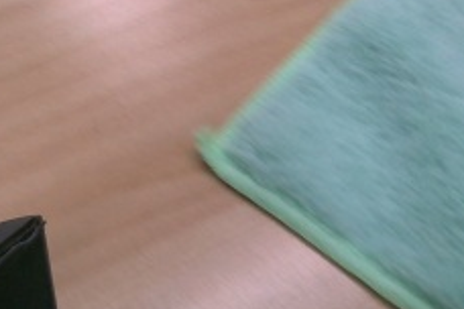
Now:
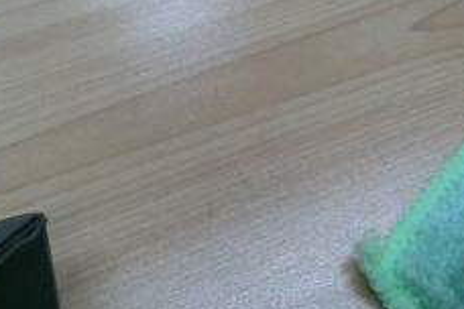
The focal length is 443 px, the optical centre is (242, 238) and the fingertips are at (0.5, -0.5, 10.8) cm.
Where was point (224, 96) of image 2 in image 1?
[109, 55]
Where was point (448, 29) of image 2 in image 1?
out of view
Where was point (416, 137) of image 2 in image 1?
[244, 67]
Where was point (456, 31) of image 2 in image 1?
out of view
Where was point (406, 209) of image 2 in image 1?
[232, 114]
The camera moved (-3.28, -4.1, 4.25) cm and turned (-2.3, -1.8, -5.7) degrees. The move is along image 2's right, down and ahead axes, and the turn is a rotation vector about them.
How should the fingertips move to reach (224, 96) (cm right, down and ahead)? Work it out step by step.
In image 1: (109, 55)
Lens distortion: small
With the camera's turn undone = (109, 55) rotated by (2.3, 1.8, 5.7) degrees = (142, 24)
Shift in x = 142 − 224 = -82 px
Pixels from centre = 142 − 242 = -100 px
Depth = (focal length × move right − pixels from centre × move ahead) ÷ shift = (443 × (-3.28) − (-100) × 4.25) ÷ (-82) = (-1453.04 − (-425)) ÷ (-82) = -1028.04 ÷ (-82) = 12.5 cm
Right of the camera = (x − centre x) × depth ÷ focal length = (224 − 242) × 12.5 ÷ 443 = -0.5 cm
Down from the camera = (y − centre y) × depth ÷ focal length = (96 − 238) × 12.5 ÷ 443 = -4.0 cm
From the fingertips = (right, down, depth) − fingertips = (-0.5, -4.0, 12.5) − (0.5, -0.5, 10.8) = (-1.0, -3.5, 1.7) cm
Is that point where the fingertips would close? no
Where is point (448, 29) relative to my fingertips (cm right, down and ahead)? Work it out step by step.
In image 1: out of view, so can't triangulate
Depth by eye ≈ 13.1 cm
Right of the camera = (x − centre x) × depth ÷ focal length = (448 − 242) × 13.1 ÷ 443 = 6.1 cm
Down from the camera = (y − centre y) × depth ÷ focal length = (29 − 238) × 13.1 ÷ 443 = -6.2 cm
From the fingertips = (right, down, depth) − fingertips = (6.1, -6.2, 13.1) − (0.5, -0.5, 10.8) = (5.6, -5.7, 2.3) cm
Is that point where the fingertips would close? no
